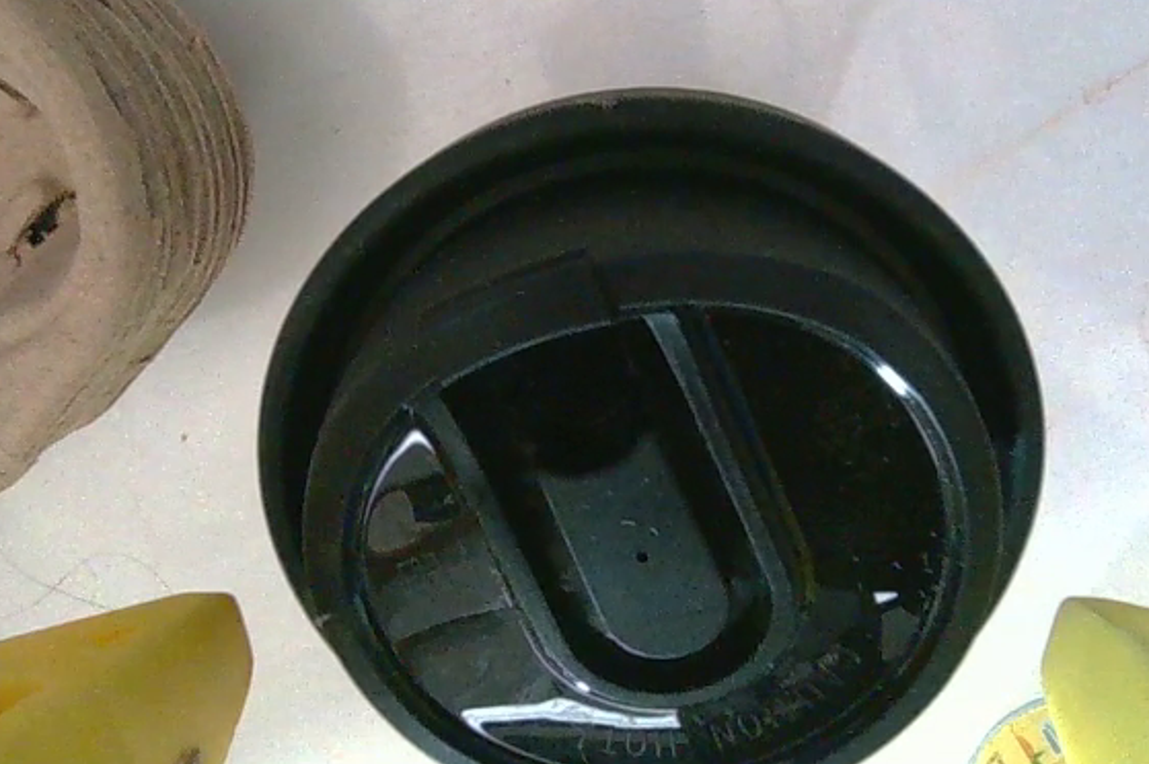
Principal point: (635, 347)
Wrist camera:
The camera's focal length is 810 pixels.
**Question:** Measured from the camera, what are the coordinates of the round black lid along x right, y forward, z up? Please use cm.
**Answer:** (0.2, 8.3, -0.8)

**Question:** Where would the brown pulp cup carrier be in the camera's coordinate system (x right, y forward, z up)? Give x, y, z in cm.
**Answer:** (-7.3, 11.3, 2.9)

